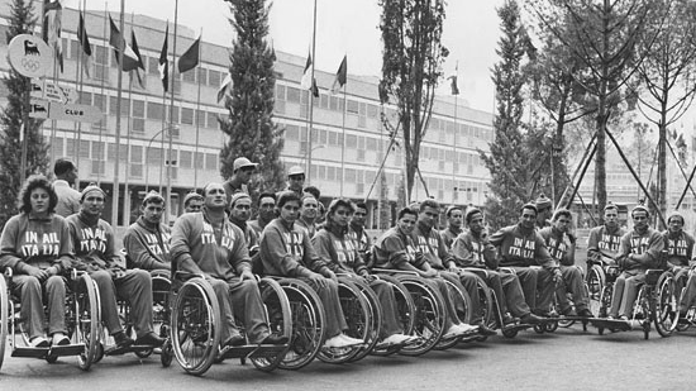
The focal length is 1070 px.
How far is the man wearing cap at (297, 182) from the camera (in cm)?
1160.9
